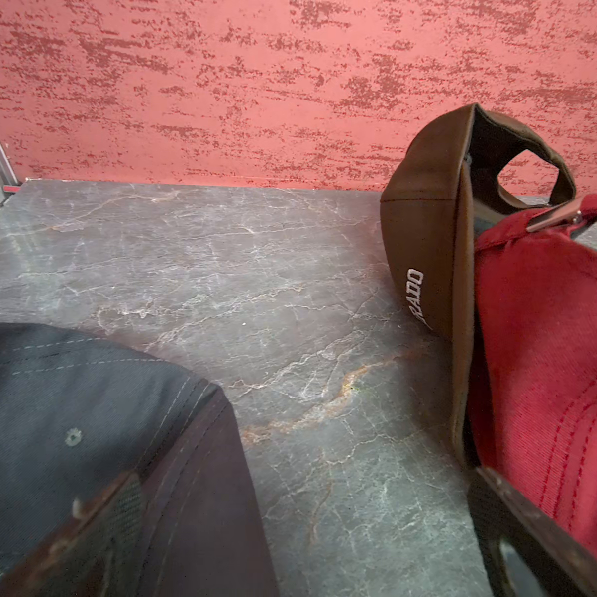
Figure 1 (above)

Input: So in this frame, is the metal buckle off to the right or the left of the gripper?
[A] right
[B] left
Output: [A] right
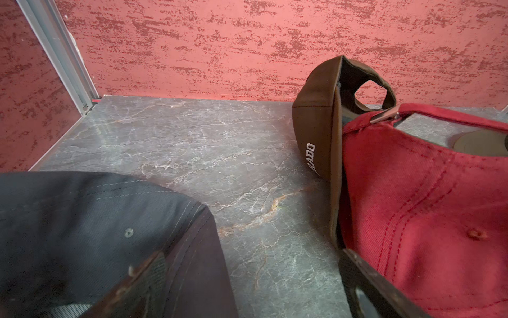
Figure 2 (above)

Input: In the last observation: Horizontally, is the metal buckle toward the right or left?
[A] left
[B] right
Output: [B] right
